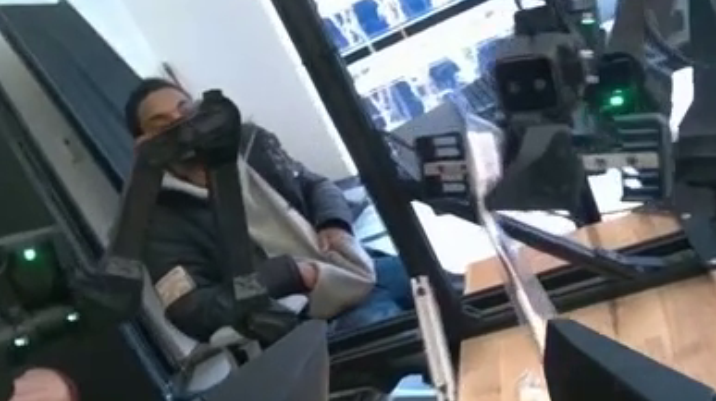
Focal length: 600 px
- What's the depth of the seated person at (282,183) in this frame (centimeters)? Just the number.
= 166.4
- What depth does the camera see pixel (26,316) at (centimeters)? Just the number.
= 46.8
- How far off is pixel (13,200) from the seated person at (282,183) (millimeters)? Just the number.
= 1459
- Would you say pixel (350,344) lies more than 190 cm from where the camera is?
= no
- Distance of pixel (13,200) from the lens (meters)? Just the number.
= 2.502
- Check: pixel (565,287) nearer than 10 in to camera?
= no
